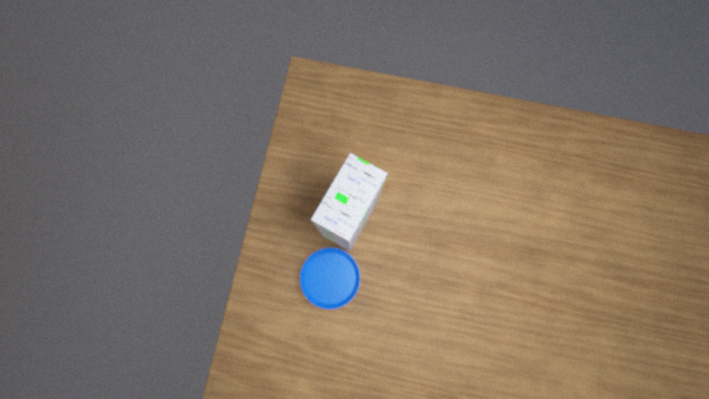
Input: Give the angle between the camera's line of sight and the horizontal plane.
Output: 79 degrees.
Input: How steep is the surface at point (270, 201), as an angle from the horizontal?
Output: 0 degrees.
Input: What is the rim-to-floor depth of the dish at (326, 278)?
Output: 1.2 centimetres.
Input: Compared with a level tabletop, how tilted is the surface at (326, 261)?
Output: 0 degrees.
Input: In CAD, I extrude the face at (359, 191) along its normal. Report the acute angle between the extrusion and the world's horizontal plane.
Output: 90 degrees.
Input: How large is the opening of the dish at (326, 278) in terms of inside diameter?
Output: 9.7 centimetres.
